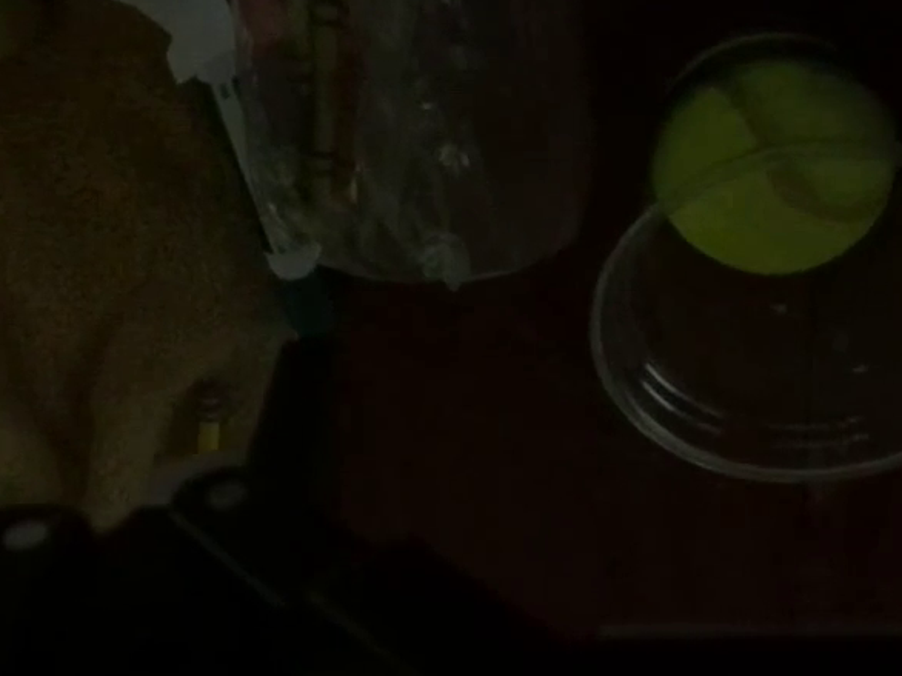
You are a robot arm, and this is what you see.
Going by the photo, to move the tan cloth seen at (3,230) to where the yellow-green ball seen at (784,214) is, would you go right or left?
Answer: right
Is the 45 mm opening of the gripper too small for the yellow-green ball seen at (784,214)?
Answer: yes
